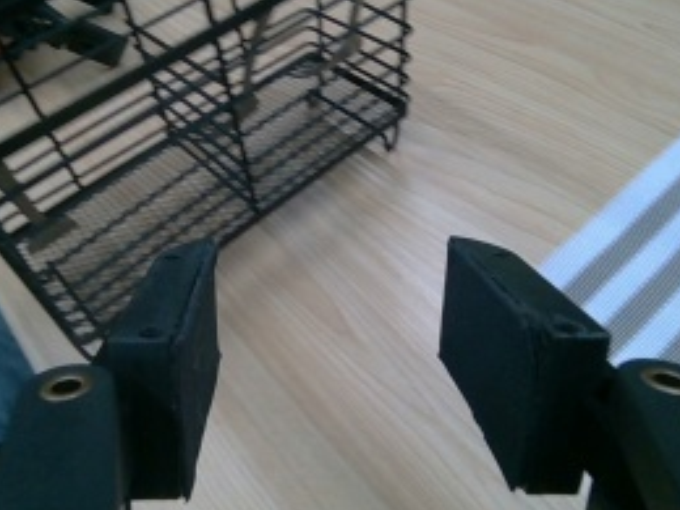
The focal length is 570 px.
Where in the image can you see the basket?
(189, 98)

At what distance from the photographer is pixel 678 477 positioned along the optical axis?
0.187ft

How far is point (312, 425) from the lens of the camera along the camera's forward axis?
23.5 cm

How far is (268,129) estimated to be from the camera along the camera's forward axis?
13.36 inches

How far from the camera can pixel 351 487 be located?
221mm

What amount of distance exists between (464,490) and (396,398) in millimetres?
42

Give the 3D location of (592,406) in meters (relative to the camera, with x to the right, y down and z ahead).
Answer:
(0.031, 0.019, 0.074)

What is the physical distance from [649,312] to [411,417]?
0.115m

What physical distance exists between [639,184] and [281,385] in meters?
0.208

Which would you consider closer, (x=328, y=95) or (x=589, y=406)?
(x=589, y=406)

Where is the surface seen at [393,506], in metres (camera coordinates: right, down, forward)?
(0.019, 0.094, 0.217)

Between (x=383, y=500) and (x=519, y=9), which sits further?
(x=519, y=9)

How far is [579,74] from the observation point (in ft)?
1.176

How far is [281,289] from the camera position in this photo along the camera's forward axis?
27.5 cm

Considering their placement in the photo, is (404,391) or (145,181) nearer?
(404,391)

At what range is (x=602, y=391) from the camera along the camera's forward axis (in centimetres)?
7.5

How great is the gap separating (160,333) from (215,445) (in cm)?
17.7

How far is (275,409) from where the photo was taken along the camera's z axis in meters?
0.240
